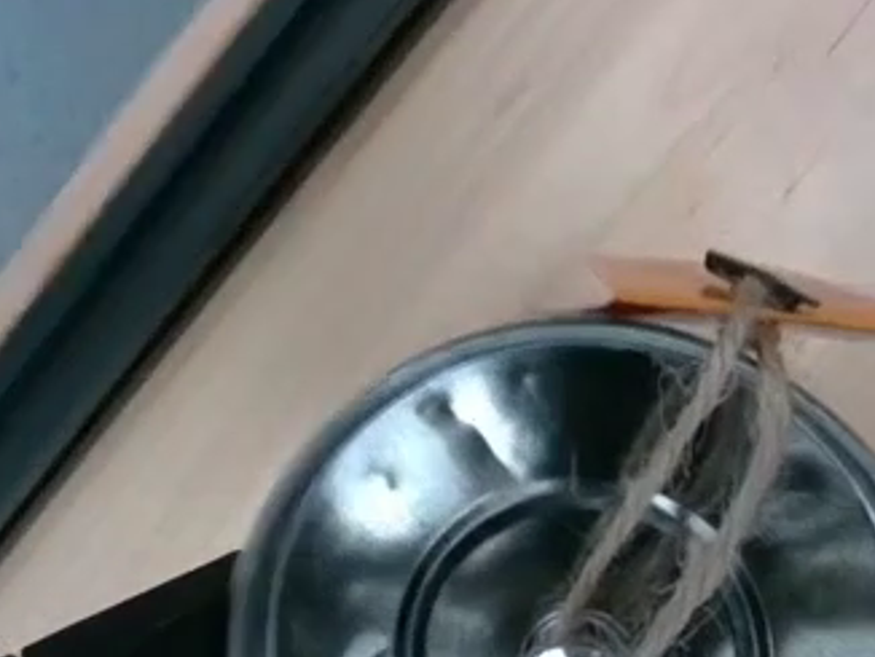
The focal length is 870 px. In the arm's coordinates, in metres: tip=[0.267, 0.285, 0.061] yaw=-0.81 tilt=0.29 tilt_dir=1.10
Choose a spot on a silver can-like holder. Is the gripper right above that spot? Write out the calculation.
Silver can-like holder: at (591, 593)
Spot straight below the gripper: (581, 592)
Error right in the picture ≈ 0.001 m
Error up in the picture ≈ 0.006 m
Picture right, in the arm's axes = (cos(yaw), sin(yaw)) = (cos(-0.81), sin(-0.81)) = (0.689, -0.724)
Picture up, in the arm's axes = (-sin(yaw), cos(yaw)) = (0.724, 0.689)
Move = error right × picture right + error up × picture up = 0.001 × (0.689, -0.724) + 0.006 × (0.724, 0.689) = (0.005, 0.003) m
Target = tip + move = (0.267, 0.285) + (0.005, 0.003) = (0.272, 0.288) m
Distance to move = √(0.005² + 0.003²) = 0.006 m
Lined up (within 0.02 m)? 0.006 < 0.02, so yes
